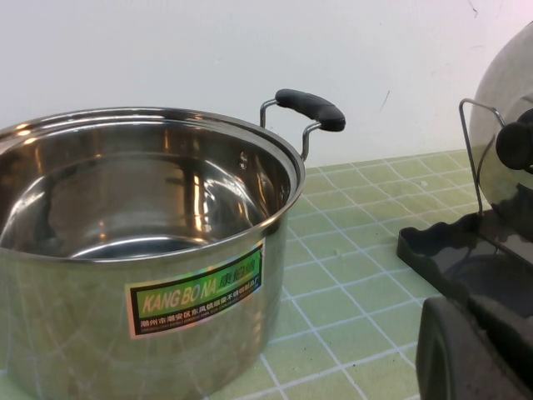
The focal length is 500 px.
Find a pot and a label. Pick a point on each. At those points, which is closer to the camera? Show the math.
Pot: pixel (143, 216), depth ≈ 48.2 cm
Label: pixel (165, 306), depth ≈ 28.2 cm
Compare the depths: 28.2 < 48.2
Answer: label
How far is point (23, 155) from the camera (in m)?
0.401
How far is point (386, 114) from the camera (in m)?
0.684
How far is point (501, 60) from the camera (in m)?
0.464
